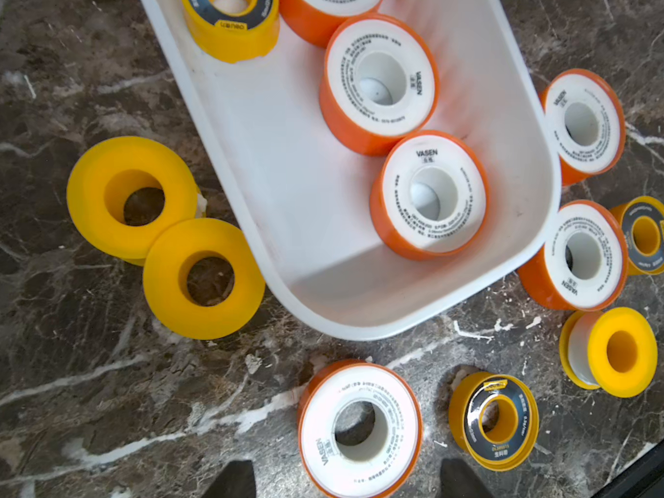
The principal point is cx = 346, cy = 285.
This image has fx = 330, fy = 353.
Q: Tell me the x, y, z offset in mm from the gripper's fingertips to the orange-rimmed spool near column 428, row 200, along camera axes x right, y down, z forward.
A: [55, -104, 121]
